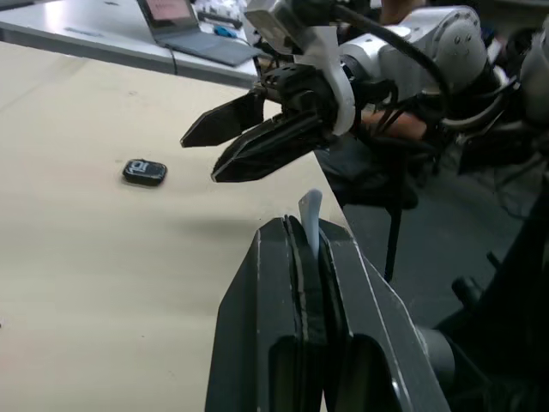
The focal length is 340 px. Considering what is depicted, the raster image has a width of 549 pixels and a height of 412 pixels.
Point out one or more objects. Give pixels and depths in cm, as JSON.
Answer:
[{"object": "strap", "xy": [310, 216], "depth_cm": 8.1}]

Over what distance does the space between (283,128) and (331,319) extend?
0.615 ft

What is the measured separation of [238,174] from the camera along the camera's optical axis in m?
0.24

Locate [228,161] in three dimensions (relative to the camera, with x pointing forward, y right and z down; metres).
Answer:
(0.232, -0.030, -0.028)

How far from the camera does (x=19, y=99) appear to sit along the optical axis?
41.3cm

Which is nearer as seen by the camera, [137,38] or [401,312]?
[401,312]

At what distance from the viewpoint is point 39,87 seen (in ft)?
1.50

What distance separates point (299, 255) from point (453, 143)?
0.32 metres

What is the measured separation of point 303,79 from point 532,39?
0.20m

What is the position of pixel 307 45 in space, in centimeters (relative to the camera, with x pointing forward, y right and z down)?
(22.2, 2.3, -10.5)

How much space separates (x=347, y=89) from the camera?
0.23m

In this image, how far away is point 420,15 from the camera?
0.926 ft

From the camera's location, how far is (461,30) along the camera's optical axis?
10.34 inches

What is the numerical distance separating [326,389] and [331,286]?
0.02 m

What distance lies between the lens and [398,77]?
0.896 ft

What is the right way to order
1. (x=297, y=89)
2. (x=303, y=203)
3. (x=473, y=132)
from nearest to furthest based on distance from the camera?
(x=303, y=203) → (x=297, y=89) → (x=473, y=132)

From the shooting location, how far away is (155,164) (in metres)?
0.35

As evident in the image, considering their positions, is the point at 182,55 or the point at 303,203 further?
the point at 182,55
